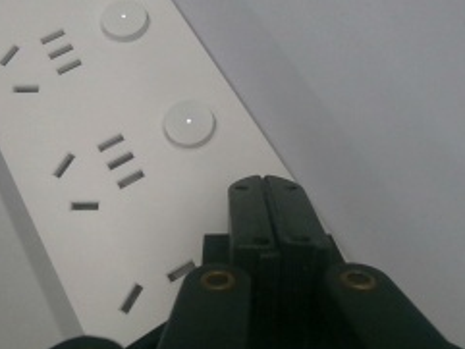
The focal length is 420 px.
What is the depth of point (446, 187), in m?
0.148
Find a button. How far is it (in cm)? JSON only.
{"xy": [126, 18], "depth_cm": 13.0}
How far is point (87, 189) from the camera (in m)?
0.115
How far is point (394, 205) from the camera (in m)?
0.146
